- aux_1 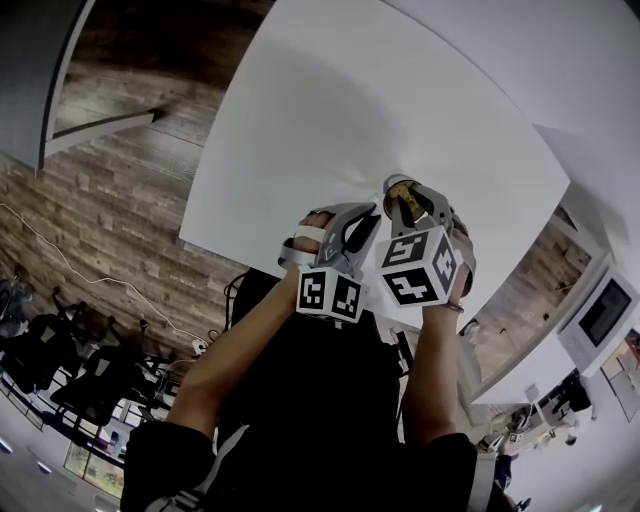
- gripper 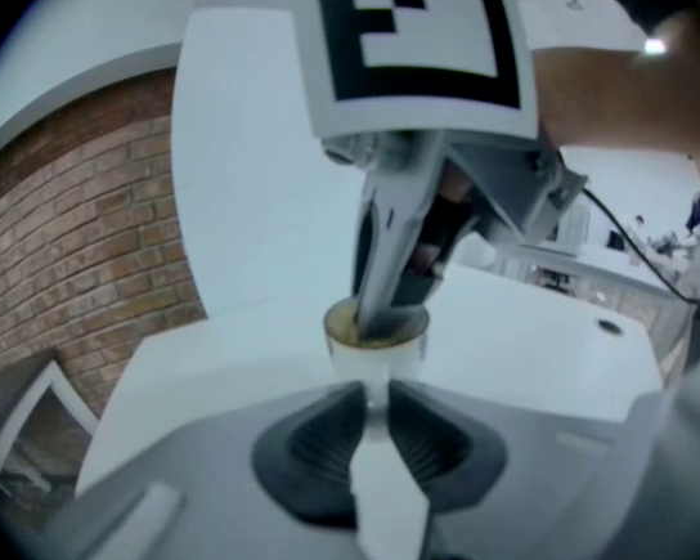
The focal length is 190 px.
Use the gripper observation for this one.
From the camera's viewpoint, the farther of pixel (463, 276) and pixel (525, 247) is pixel (525, 247).
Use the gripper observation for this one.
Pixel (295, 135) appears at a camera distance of 34.2 centimetres.
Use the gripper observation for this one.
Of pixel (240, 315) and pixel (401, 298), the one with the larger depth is pixel (240, 315).
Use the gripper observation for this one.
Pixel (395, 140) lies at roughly 7.7 centimetres from the camera.
